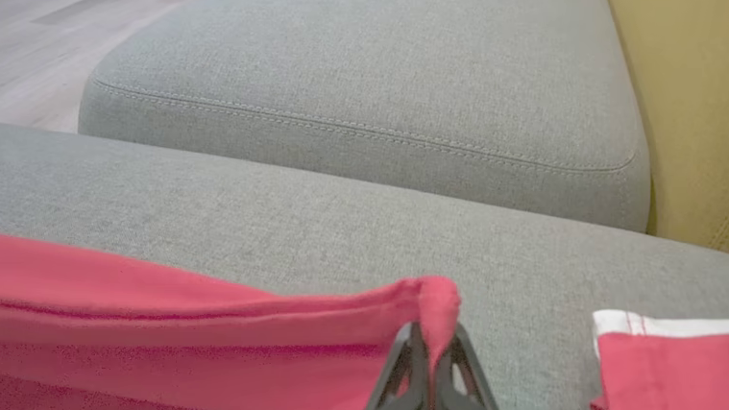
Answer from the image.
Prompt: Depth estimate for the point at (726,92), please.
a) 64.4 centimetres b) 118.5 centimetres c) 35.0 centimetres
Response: c

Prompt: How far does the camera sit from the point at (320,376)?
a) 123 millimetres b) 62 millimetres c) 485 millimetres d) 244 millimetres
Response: a

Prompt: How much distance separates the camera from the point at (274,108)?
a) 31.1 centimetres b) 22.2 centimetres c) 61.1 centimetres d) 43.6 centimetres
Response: d

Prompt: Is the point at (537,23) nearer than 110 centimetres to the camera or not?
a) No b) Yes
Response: b

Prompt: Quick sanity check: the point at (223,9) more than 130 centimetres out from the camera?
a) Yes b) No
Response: b

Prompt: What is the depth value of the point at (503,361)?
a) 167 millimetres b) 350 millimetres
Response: a

